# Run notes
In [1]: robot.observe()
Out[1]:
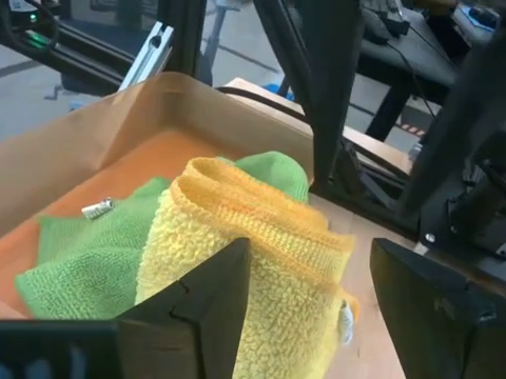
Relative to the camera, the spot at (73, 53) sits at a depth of 0.438 m.
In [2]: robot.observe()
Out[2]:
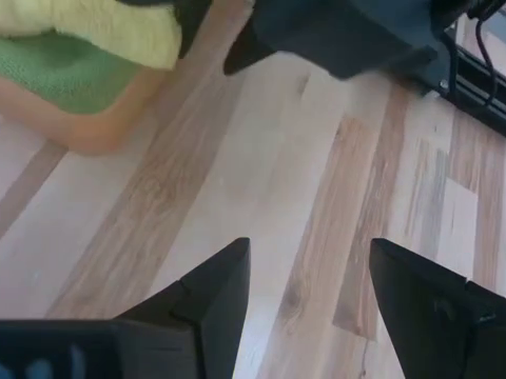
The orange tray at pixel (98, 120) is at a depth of 0.196 m.
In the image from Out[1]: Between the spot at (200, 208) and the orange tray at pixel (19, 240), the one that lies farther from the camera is the orange tray at pixel (19, 240).
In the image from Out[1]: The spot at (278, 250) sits 0.111 m from the camera.
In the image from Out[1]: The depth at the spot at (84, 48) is 0.448 m.
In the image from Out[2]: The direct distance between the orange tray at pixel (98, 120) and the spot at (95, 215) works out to 0.068 m.
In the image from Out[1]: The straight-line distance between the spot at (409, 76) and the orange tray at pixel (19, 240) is 0.646 m.
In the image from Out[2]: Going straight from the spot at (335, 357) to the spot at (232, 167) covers 0.162 m.
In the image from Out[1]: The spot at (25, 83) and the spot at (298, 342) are 2.173 m apart.
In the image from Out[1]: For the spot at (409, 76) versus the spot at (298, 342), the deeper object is the spot at (409, 76).
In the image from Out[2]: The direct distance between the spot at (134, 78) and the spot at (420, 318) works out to 0.189 m.
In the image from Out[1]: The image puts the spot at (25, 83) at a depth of 1.834 m.
